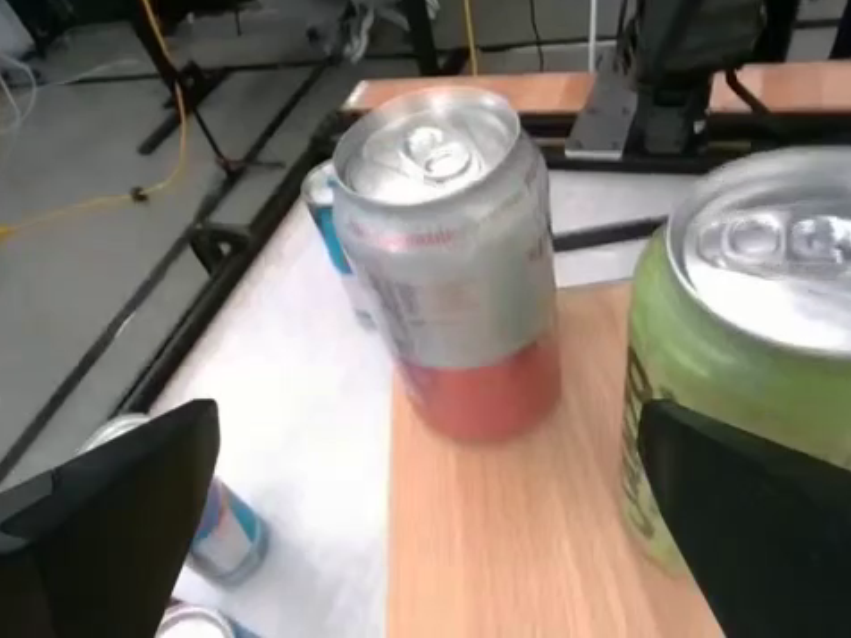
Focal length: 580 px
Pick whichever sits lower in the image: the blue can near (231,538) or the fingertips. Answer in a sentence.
In the image, the blue can near (231,538) appears lower than the fingertips.
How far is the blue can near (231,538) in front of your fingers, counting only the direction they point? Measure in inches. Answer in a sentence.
The approach depth from the fingertips to the blue can near (231,538) is about 7.4 inches.
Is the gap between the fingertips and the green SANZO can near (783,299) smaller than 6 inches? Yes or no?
Yes.
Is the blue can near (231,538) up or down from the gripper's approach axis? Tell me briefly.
Move down.
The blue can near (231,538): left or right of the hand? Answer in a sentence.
The blue can near (231,538) is positioned to the gripper's left.
